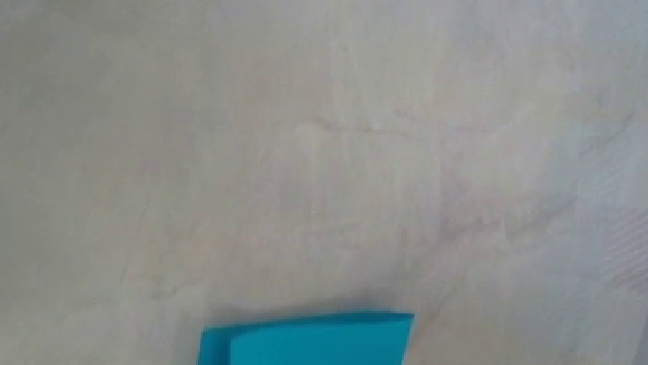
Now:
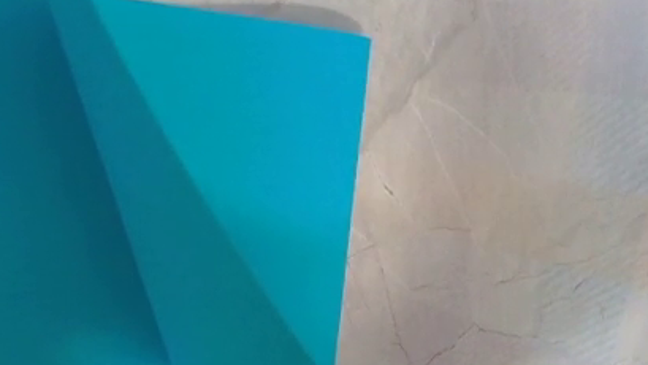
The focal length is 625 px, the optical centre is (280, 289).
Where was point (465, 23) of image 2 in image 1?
[457, 287]
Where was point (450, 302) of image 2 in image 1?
out of view
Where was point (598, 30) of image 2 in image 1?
[535, 275]
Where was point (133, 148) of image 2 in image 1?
out of view
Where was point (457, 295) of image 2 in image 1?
out of view
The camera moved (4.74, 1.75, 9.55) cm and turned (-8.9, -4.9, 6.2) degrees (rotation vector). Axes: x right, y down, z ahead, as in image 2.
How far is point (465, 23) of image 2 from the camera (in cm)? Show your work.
Same point in image 1: (457, 287)
Lens distortion: small
Corrected for the turn = (457, 287) rotated by (8.9, 4.9, -6.2) degrees = (513, 165)
Parallax in y = 165 - 23 = 142 px
Pixels from centre = 165 - 289 = -124 px
Depth = (focal length · move down - pixels from centre · move ahead) / parallax = (625 · 1.75 - (-124) · 9.55) / 142 = (1093.75 - (-1184.2)) / 142 = 2277.95 / 142 = 16.0 cm
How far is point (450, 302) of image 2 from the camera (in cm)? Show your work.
Same point in image 1: out of view, so can't triangulate
Depth ≈ 19.2 cm
